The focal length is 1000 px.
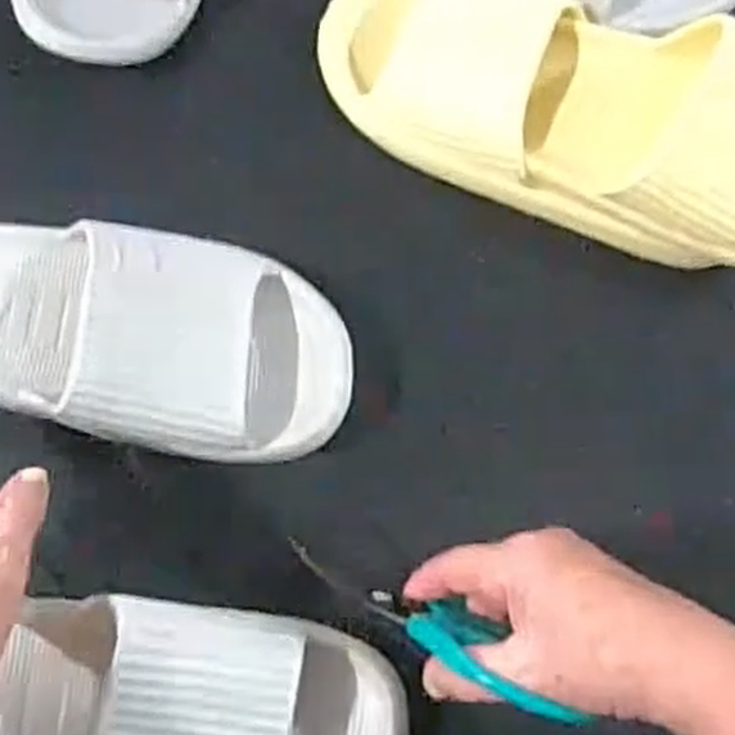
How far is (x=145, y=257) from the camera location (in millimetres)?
492

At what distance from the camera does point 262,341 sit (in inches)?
20.17

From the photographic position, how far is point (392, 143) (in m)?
0.569

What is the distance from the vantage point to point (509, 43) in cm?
55.0

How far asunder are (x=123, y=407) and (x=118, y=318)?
0.044 m

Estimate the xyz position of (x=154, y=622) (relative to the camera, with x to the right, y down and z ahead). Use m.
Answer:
(-0.094, 0.111, 0.444)

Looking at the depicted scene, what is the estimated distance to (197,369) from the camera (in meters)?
0.493

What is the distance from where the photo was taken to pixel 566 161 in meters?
0.549

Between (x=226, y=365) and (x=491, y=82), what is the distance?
21.5 cm

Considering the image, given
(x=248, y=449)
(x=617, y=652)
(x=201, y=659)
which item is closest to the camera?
(x=617, y=652)

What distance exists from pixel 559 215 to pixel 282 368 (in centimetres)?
18.0

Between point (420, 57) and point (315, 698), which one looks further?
point (420, 57)

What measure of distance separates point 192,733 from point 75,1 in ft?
1.270

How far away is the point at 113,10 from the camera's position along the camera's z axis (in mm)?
553

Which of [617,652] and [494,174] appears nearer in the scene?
[617,652]

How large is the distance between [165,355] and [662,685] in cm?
26.0

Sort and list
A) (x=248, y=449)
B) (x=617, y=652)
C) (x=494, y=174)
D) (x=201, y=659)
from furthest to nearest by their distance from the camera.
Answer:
(x=494, y=174)
(x=248, y=449)
(x=201, y=659)
(x=617, y=652)

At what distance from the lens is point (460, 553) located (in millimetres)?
452

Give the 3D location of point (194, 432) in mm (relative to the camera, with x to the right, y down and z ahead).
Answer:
(-86, 31, 491)

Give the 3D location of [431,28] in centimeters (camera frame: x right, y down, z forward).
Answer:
(3.6, -19.6, 56.7)

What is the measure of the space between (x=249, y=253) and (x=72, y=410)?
12.1 cm

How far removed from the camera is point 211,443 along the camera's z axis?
0.494 metres

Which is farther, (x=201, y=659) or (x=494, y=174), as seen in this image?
(x=494, y=174)
